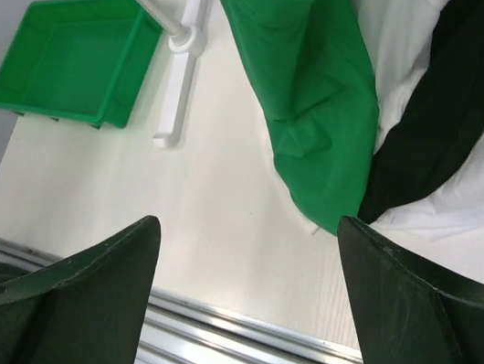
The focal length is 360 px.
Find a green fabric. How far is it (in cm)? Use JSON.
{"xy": [285, 0], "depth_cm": 19.3}
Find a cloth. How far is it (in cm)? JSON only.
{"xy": [425, 149], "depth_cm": 29.1}
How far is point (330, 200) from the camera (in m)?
0.350
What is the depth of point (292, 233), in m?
0.427
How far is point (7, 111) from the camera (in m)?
0.818
